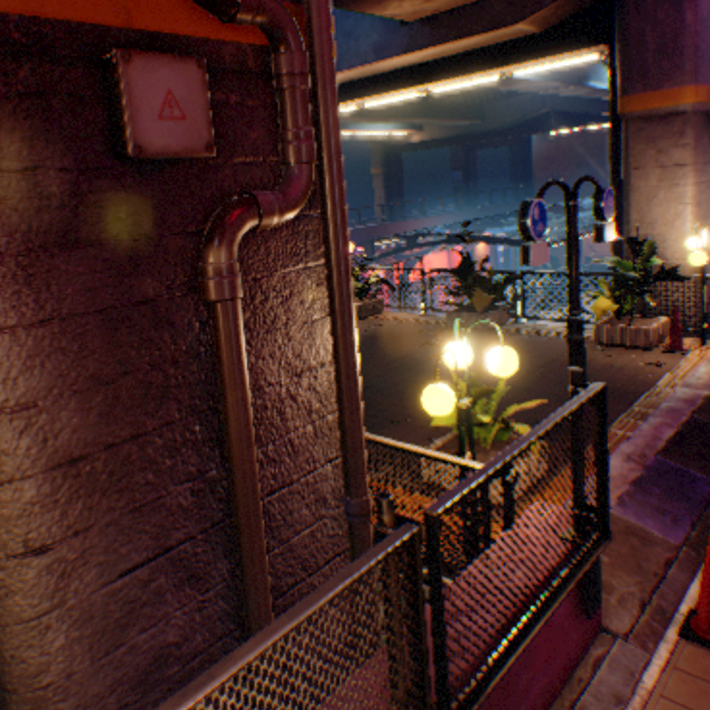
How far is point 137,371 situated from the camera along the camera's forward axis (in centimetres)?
359

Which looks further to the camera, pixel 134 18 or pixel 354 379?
pixel 354 379

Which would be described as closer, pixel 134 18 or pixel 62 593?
pixel 134 18

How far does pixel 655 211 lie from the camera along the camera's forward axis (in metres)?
13.8

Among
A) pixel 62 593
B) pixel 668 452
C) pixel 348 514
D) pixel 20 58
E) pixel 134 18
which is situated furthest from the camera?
pixel 668 452

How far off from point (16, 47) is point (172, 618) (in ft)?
11.5

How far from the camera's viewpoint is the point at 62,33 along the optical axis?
9.51ft

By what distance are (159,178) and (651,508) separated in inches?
243

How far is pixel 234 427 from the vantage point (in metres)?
3.86

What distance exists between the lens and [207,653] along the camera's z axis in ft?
14.2

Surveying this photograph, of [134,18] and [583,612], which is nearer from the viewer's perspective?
[134,18]

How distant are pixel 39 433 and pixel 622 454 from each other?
23.2ft

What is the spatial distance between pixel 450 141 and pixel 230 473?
5192 centimetres

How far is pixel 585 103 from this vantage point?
142ft

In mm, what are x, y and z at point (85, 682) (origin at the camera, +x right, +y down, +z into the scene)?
(-1567, 1855, 3621)

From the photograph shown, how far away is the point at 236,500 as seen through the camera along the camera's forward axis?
158 inches

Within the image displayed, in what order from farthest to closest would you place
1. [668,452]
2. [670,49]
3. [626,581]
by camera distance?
[670,49] > [668,452] > [626,581]

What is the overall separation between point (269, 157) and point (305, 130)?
36 centimetres

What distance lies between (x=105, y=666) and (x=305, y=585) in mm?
1709

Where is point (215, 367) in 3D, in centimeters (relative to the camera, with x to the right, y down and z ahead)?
(-95, 7, 405)

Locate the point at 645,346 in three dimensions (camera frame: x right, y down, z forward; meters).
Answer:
(5.34, -0.27, 12.57)

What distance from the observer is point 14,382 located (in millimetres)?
3050

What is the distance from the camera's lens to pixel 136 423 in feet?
11.9
